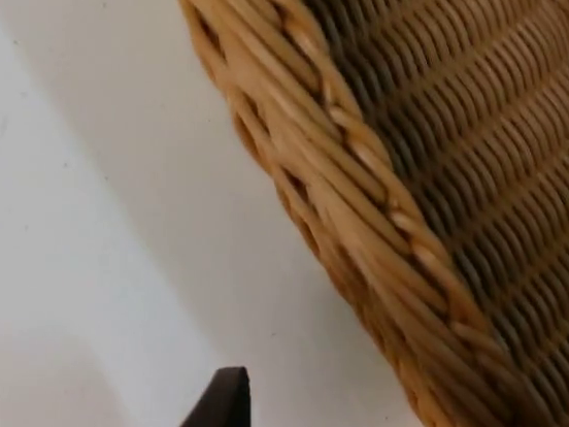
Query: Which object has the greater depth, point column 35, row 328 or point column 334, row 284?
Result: Point column 334, row 284.
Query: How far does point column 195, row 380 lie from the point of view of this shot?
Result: 177 millimeters.
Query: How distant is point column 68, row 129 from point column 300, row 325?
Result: 90 millimeters.
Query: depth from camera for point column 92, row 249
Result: 173 millimeters.
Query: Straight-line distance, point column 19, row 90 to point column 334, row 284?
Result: 108 millimeters.
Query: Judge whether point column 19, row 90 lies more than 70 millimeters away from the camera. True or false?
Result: True.
